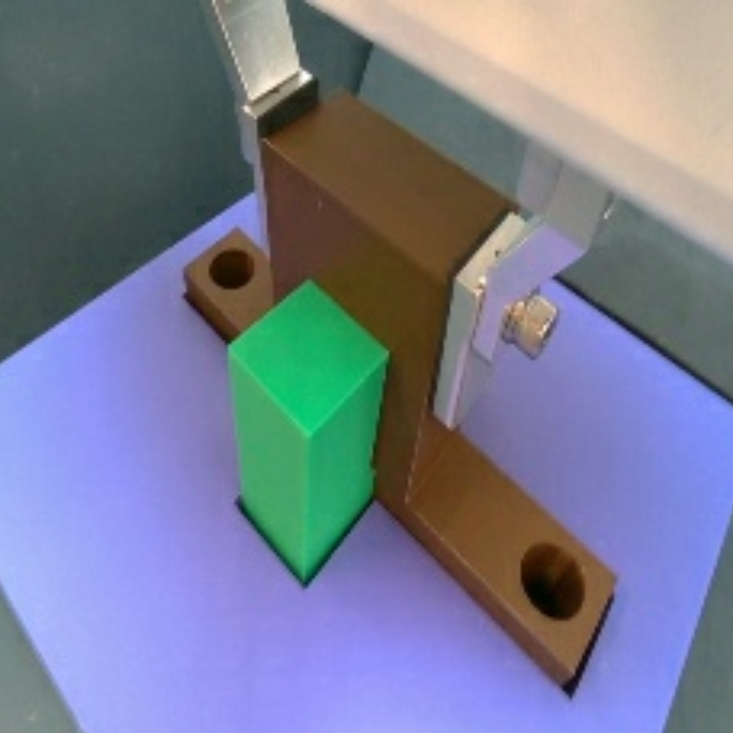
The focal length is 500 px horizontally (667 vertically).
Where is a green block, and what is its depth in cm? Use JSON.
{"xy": [313, 435], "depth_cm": 11.9}
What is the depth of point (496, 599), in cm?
14.9
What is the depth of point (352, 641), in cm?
15.0
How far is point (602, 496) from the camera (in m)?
0.182
